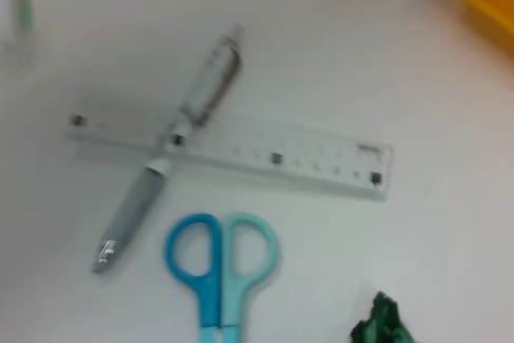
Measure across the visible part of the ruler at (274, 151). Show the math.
Physical span: about 15.9 cm
Endpoints: (72, 113), (389, 173)
Span in the image = sqrt((389 - 72)^2 + (173 - 113)^2) = 323 px
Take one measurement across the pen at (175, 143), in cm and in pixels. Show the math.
Physical span: about 15.0 cm
Endpoints: (99, 273), (242, 32)
Span in the image = sqrt((242 - 99)^2 + (273 - 32)^2) = 280 px
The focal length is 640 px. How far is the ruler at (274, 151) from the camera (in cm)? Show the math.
Depth = focal length * physical span / span in the image = 640 * 15.9 / 323 = 31.5 cm
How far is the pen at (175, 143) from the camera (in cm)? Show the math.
Depth = focal length * physical span / span in the image = 640 * 15.0 / 280 = 34.3 cm
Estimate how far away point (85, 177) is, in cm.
32.0
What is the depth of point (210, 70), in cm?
33.3
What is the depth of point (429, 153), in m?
0.320
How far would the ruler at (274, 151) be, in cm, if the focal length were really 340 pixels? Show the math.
Depth = focal length * physical span / span in the image = 340 * 15.9 / 323 = 16.7 cm
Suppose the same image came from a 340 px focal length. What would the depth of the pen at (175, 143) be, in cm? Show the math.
Depth = focal length * physical span / span in the image = 340 * 15.0 / 280 = 18.2 cm
